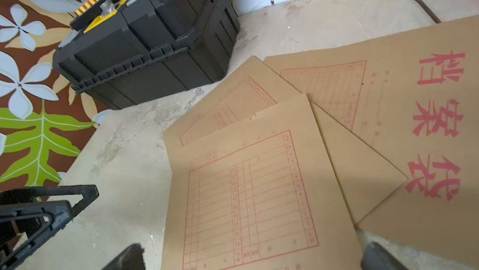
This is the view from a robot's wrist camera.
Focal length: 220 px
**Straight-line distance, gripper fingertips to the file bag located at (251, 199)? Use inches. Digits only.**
7.2

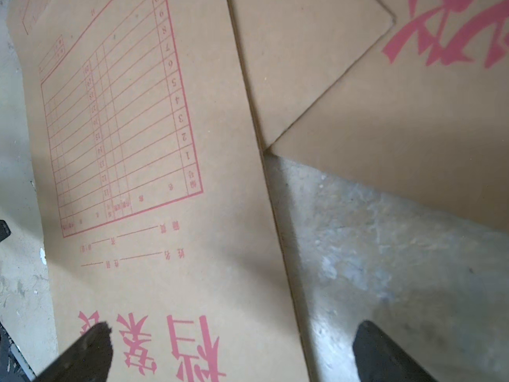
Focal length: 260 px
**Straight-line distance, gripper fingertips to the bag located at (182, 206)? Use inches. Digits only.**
3.0

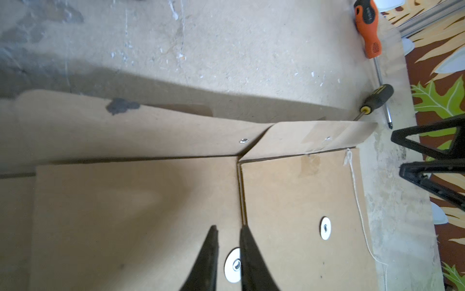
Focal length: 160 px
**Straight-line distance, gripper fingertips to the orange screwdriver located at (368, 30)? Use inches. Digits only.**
17.1

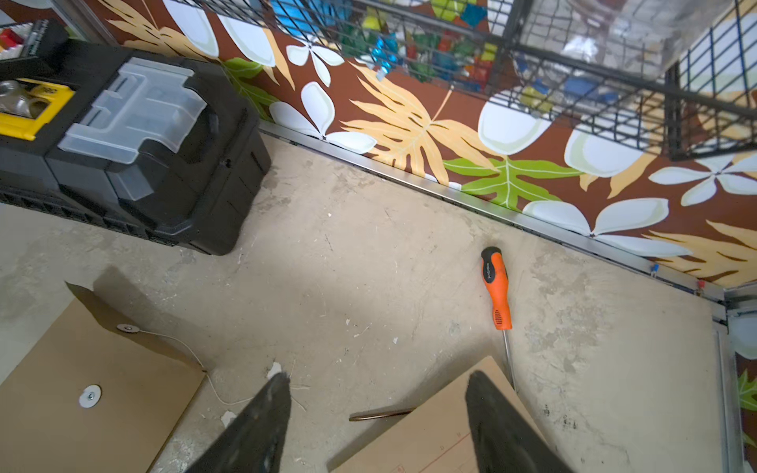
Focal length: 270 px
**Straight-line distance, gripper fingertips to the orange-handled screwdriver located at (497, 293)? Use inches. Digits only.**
12.7

